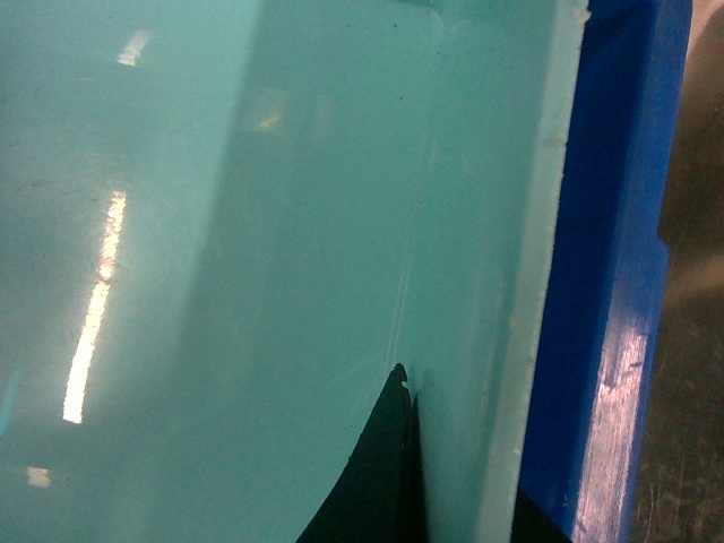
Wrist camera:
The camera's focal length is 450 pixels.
What is the distance between the camera and point x=615, y=330? I need it in inches. Tell me briefly.

5.3 inches, roughly.

What is the distance between the camera and point x=278, y=368? I need it in inches. Tell me briefly.

5.9 inches, roughly.

What is the distance between the camera and point x=544, y=231? I need it in inches. Tell me briefly.

2.4 inches, roughly.

What is the distance between the camera and point x=358, y=210? I need it in inches. Tell me briefly.

6.2 inches, roughly.

What is the distance between the camera and point x=389, y=195? I need it in inches. Tell me briefly.

6.2 inches, roughly.

What is the distance between the camera and point x=378, y=40? I need it in inches. Tell me briefly.

6.4 inches, roughly.

